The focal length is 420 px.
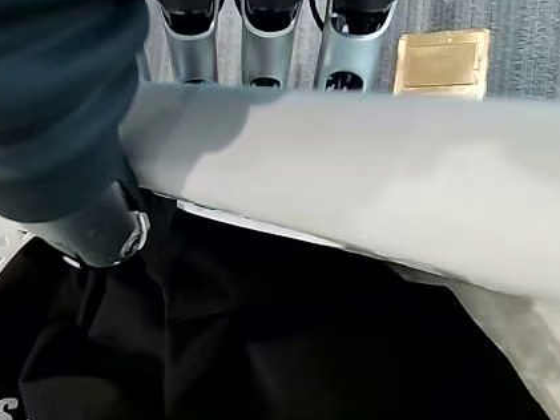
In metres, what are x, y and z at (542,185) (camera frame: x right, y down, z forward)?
(0.045, -0.004, 0.079)

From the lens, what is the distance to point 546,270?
0.08 metres

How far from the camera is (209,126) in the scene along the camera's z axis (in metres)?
0.10

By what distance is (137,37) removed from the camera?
0.06 m

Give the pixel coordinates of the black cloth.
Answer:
(265,399)

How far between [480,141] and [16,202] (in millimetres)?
85

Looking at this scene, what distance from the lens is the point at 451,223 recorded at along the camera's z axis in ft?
0.27

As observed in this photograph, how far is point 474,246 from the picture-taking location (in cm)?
8.1

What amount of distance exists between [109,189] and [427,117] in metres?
0.07

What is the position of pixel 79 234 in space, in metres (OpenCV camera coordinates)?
(-0.043, 0.005, 0.086)

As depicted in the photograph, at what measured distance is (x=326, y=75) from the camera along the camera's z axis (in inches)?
5.44

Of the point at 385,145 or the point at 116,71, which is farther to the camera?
the point at 385,145

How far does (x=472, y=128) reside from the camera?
0.276 ft

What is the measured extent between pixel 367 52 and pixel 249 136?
0.06 meters

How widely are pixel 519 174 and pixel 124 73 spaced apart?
7.1 cm

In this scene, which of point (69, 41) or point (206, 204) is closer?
point (69, 41)

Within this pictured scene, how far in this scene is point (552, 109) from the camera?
3.38 inches

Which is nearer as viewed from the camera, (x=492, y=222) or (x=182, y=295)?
(x=492, y=222)
